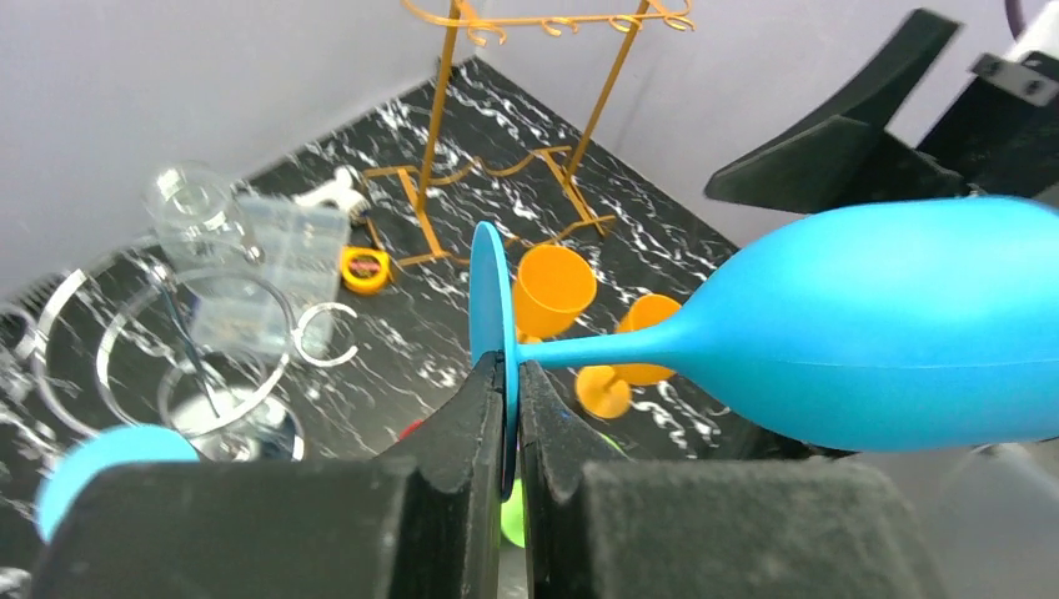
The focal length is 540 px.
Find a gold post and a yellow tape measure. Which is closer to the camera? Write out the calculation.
Gold post: at (571, 169), depth ≈ 78.0 cm
Yellow tape measure: at (365, 262), depth ≈ 67.8 cm
Depths: 67.8 < 78.0
Closer to the camera: yellow tape measure
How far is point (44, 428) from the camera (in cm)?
50.7
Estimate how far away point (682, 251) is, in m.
0.877
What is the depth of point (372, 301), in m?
0.674
